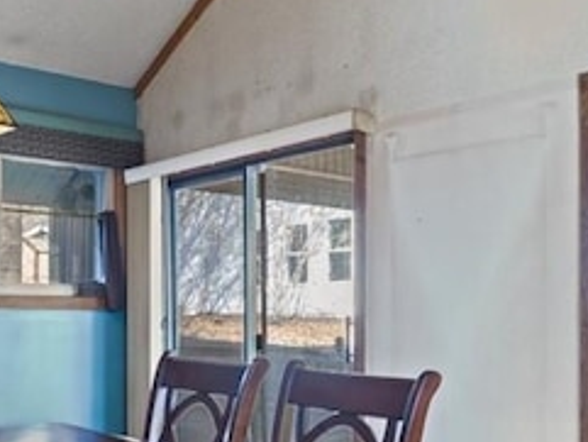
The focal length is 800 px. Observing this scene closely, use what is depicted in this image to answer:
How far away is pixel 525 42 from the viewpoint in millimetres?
3128

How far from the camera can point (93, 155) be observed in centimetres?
510

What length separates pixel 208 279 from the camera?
473 centimetres

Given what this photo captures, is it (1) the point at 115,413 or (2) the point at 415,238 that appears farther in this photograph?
(1) the point at 115,413

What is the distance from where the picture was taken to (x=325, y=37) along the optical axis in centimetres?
403

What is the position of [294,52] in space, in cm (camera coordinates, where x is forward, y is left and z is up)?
(420, -1, 82)

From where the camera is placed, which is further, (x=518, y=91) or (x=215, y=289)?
(x=215, y=289)

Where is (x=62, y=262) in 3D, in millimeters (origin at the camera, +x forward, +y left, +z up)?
(5053, 1427, -275)

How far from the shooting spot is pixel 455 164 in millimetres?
3321

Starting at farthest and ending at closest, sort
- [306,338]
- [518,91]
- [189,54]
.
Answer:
[189,54] → [306,338] → [518,91]

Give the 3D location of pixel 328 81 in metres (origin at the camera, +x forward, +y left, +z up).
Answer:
(3.98, -0.17, 0.65)

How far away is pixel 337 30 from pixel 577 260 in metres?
1.72

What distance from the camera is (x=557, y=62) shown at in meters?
3.00

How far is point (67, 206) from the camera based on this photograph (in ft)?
16.8

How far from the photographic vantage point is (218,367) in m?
2.31

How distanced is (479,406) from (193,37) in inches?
113

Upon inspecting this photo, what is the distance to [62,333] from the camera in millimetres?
4871

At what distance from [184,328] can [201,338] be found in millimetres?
186

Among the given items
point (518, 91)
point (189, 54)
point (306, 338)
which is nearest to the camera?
point (518, 91)

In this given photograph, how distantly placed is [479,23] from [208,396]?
1911mm

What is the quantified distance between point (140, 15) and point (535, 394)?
3178 millimetres

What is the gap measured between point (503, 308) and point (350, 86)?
135cm

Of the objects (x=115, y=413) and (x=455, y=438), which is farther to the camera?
(x=115, y=413)
